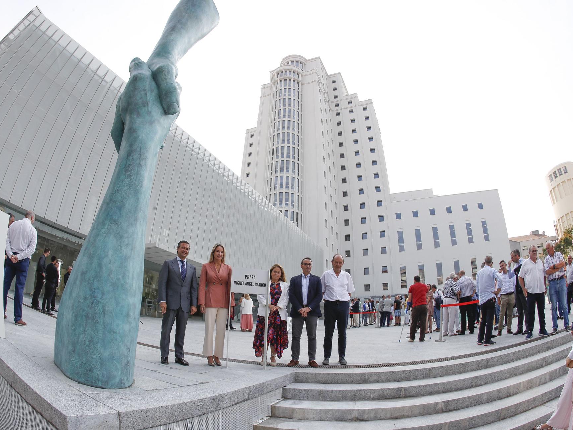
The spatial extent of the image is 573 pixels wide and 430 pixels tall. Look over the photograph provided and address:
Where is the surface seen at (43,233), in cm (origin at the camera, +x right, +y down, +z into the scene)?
(-1124, 85, 1553)

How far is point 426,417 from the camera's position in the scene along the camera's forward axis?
4072 millimetres

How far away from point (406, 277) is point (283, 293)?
47135 mm

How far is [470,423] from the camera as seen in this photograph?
3971 millimetres

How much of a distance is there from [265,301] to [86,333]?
9.74ft

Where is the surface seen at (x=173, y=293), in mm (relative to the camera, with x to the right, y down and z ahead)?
(-1732, 1197, 5214)

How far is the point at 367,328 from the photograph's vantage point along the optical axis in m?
17.8

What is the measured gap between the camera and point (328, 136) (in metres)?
60.4

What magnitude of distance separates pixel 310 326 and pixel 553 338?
4582 millimetres

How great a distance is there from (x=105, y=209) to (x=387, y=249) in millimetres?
51517

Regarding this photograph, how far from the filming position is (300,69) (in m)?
61.5

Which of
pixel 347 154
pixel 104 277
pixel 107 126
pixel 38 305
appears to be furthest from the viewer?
pixel 347 154

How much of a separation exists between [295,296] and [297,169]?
152ft

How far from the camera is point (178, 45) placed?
5.53 m

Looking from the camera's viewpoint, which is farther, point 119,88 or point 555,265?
point 119,88

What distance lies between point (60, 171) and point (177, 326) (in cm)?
1421

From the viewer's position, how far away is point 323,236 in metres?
48.1

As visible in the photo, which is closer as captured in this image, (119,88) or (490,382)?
(490,382)

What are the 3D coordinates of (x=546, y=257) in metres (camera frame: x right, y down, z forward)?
(6.08, 1.00, 8.24)

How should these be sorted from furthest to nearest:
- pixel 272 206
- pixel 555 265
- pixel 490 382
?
pixel 272 206 > pixel 555 265 > pixel 490 382

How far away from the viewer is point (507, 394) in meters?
4.64

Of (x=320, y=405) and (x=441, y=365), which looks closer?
(x=320, y=405)

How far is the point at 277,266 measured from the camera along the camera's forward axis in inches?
248
